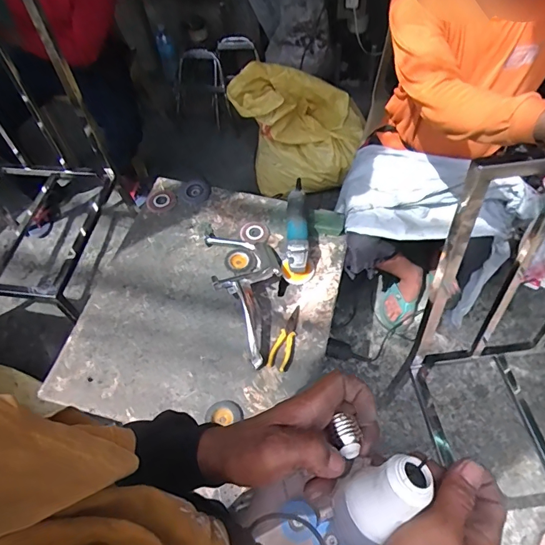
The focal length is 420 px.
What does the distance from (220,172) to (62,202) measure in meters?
0.676

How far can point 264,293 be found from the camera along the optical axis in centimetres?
117.5

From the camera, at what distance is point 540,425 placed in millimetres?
1294

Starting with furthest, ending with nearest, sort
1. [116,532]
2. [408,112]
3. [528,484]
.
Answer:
[528,484], [408,112], [116,532]

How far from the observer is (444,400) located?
137.9 cm

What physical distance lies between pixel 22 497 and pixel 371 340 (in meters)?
1.374

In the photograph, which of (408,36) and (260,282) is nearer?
(408,36)

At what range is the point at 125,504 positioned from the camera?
224 millimetres

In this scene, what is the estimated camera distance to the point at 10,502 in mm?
180

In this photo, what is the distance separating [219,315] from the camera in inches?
44.64

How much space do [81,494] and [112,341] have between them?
3.038 ft

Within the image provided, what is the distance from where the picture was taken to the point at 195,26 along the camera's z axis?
1602 millimetres

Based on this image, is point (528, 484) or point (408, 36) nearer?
point (408, 36)

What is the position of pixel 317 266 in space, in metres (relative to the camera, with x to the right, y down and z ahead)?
(0.129, -0.017, 1.225)

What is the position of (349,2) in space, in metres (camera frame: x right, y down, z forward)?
(0.236, -0.826, 1.295)

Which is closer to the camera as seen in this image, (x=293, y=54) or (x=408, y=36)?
(x=408, y=36)

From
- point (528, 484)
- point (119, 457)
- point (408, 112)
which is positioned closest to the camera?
point (119, 457)

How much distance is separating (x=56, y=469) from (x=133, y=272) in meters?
1.038

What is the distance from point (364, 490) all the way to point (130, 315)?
3.018ft

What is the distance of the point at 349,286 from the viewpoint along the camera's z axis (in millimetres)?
1571

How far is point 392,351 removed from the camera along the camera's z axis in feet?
4.733

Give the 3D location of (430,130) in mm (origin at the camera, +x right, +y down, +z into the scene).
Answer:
(405, -365, 1084)

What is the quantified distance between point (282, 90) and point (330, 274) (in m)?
0.749
